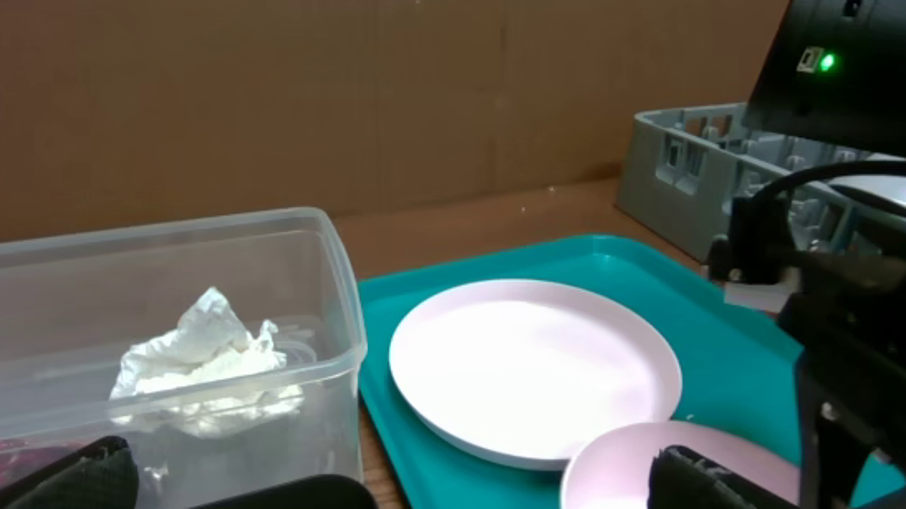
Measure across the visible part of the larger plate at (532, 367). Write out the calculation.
Physical size ≈ 18.0 cm
Edge pixels: (393, 374), (679, 374)
Size in the image = 679 - 393 = 286 px
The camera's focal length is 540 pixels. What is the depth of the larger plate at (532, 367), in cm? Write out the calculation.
Distance = focal length * physical size / size in the image = 540 * 18.0 / 286 = 34.0 cm
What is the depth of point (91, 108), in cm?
49.8
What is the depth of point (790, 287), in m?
0.233
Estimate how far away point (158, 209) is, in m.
0.558
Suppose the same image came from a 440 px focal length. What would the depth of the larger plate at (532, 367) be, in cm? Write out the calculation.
Distance = focal length * physical size / size in the image = 440 * 18.0 / 286 = 27.7 cm
